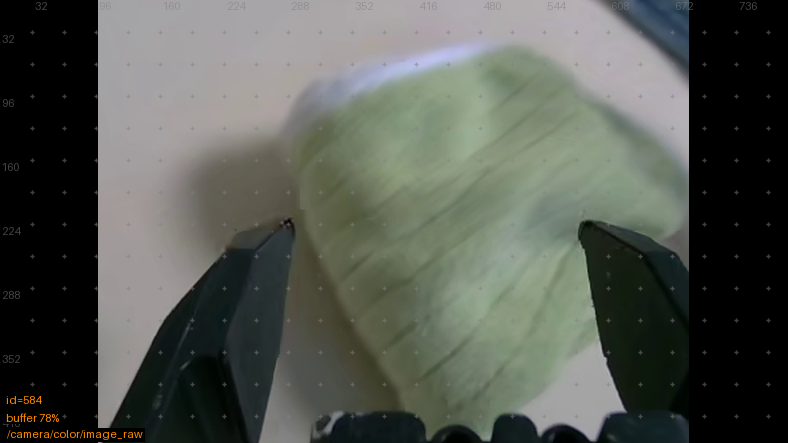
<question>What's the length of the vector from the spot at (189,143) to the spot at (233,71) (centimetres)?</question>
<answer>4</answer>
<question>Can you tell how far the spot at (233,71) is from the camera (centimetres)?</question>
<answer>22</answer>
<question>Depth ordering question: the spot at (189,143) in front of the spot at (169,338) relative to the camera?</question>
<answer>No</answer>
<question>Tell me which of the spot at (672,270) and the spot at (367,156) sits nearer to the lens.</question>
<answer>spot at (672,270)</answer>
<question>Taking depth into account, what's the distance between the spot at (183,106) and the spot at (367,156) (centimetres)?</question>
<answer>9</answer>
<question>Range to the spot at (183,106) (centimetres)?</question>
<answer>20</answer>
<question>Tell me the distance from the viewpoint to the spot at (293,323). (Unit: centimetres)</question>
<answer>18</answer>
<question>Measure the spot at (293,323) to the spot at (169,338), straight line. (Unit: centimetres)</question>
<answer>10</answer>
